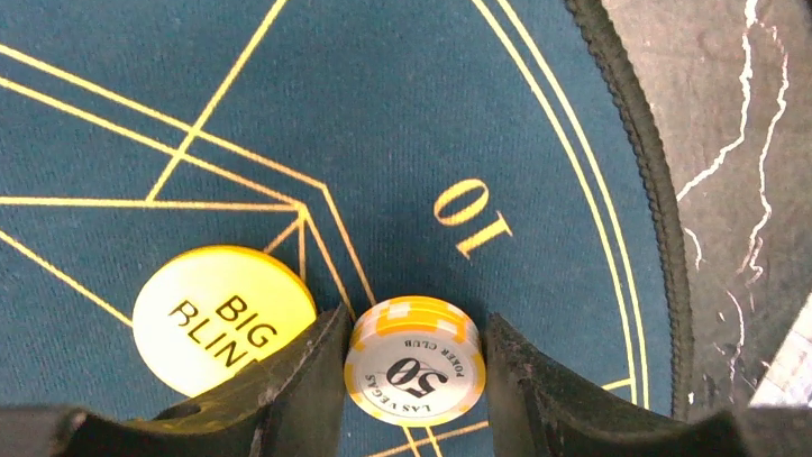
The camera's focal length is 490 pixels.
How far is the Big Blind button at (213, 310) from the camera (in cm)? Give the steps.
Real size ~ 5.0 cm
Opposite edges: (139, 353), (289, 268)
Size in pixels = sqrt((289 - 139)**2 + (353 - 268)**2) = 172 px
Depth = focal length * real size / size in pixels = 490 * 5.0 / 172 = 14.2 cm
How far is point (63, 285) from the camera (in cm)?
13.0
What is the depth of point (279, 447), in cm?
8.0
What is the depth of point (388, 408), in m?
0.14
